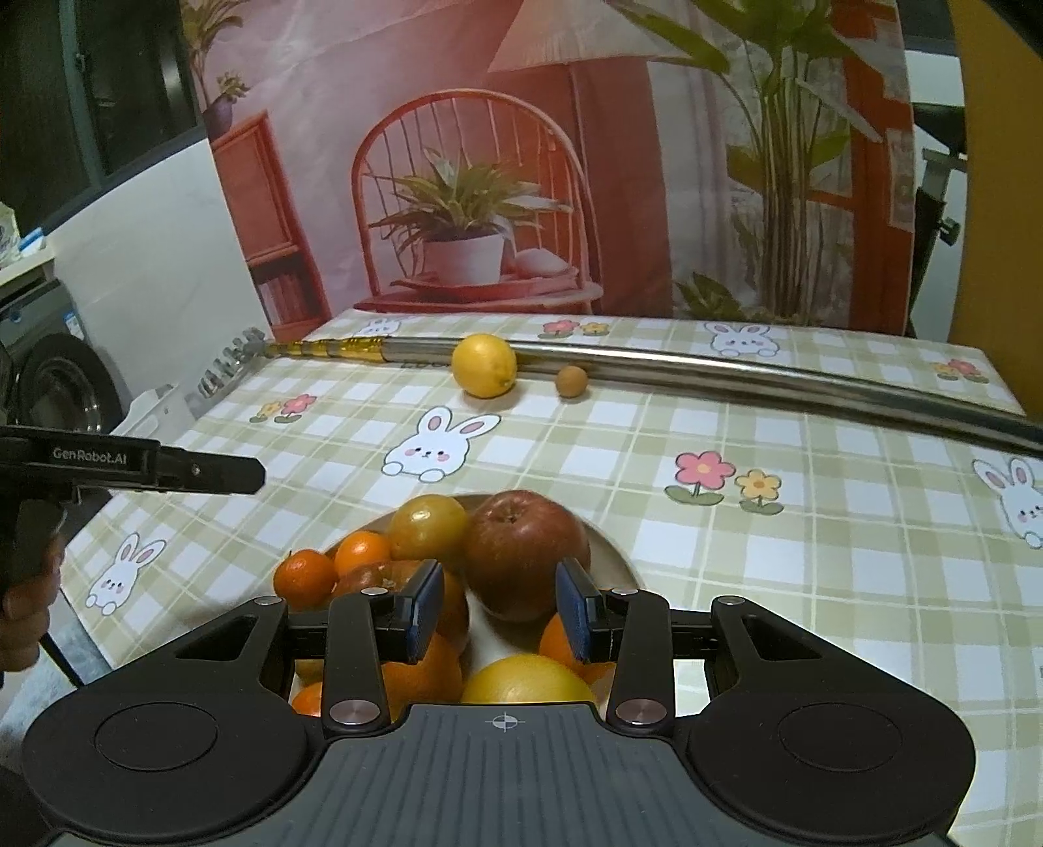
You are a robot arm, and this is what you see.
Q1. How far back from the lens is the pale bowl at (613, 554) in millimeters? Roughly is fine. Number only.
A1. 234

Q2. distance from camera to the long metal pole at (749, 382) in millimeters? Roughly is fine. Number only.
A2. 344

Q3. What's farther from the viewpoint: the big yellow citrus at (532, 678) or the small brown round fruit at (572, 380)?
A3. small brown round fruit

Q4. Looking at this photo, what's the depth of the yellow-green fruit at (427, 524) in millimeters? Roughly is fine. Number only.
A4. 252

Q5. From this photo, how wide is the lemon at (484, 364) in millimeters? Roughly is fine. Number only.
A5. 59

